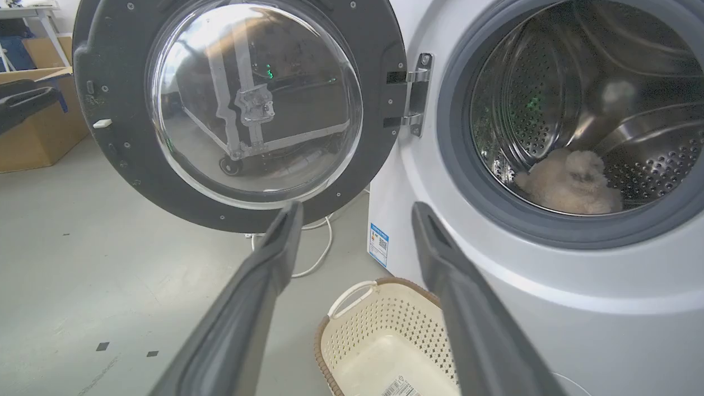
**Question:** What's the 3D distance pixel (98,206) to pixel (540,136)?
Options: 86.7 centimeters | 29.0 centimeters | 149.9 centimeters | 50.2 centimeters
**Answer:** 149.9 centimeters

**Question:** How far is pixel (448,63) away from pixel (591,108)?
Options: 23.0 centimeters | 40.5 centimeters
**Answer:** 40.5 centimeters

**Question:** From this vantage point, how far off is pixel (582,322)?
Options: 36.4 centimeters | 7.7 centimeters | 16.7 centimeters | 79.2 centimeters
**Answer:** 36.4 centimeters

